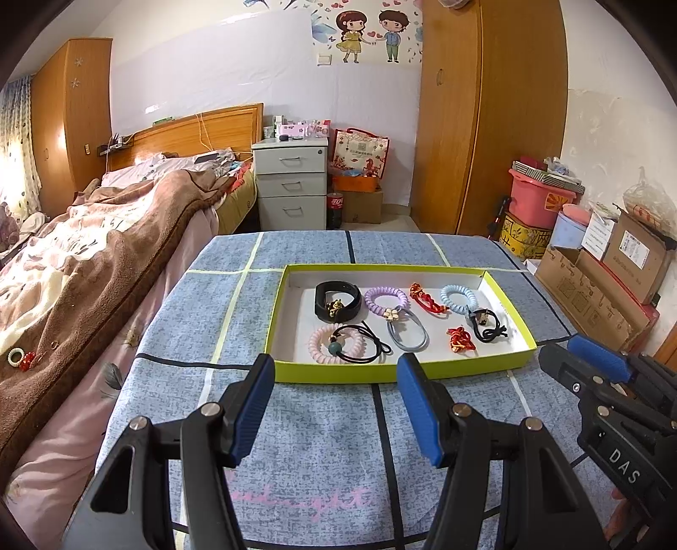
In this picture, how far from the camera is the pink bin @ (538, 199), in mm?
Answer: It's about 766 mm away.
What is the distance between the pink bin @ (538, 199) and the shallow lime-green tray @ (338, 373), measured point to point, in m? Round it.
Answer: approx 1.08 m
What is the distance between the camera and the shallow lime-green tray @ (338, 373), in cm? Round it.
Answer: 21 cm.
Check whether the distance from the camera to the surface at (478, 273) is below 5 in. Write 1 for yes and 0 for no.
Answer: 0
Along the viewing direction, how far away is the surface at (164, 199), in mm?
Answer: Around 697 mm.
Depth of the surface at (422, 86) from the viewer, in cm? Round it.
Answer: Estimated at 122 cm.
